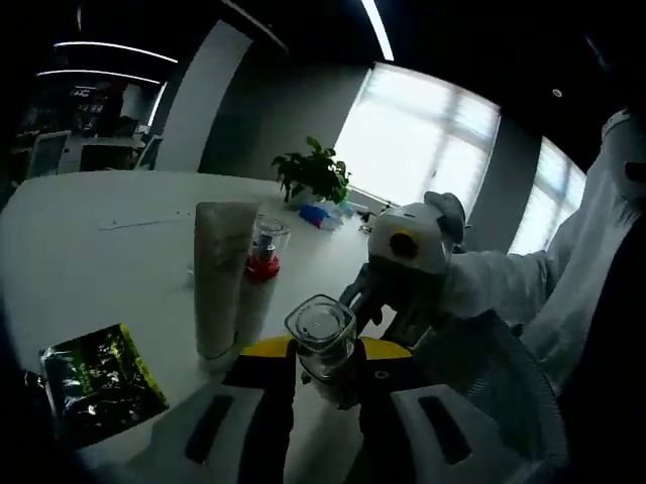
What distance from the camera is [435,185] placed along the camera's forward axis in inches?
84.62

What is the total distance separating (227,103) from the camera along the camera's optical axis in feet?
9.533

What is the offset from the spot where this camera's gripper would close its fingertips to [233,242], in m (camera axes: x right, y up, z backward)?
(-0.064, 0.050, -0.019)

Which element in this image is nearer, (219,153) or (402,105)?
(402,105)

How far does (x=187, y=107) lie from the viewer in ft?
6.176

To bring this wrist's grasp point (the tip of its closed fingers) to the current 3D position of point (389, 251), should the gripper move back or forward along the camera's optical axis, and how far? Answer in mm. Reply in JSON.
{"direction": "forward", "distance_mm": 58}

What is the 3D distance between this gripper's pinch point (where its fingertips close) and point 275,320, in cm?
20.7

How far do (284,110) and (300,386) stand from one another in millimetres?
3212

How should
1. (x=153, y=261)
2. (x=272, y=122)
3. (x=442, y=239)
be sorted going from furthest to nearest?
(x=272, y=122) > (x=153, y=261) > (x=442, y=239)

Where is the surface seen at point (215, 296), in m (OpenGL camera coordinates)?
(-0.085, -0.042, -0.144)

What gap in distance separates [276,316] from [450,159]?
249.9cm

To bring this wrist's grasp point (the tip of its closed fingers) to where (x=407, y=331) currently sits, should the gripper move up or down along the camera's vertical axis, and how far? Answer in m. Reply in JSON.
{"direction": "down", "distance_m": 0.024}

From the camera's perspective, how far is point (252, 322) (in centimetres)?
20.2

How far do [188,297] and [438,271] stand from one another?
0.322 meters

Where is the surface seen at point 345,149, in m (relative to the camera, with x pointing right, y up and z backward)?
(0.233, 1.146, -2.490)

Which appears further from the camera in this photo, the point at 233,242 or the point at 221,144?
the point at 221,144

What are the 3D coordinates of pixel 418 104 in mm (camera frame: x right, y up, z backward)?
(1111, 1672, -2037)

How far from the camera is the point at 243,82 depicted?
276.3cm

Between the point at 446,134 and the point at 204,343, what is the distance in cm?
271.8

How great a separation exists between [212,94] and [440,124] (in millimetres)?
2948

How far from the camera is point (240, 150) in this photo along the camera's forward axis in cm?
293.3

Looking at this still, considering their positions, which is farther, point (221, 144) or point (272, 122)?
point (221, 144)

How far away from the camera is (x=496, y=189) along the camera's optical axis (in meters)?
1.782

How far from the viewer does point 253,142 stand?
2834mm

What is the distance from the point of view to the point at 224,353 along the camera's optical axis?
17.6cm

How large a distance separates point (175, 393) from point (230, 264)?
0.157 m

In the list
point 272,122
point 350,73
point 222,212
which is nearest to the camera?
point 222,212
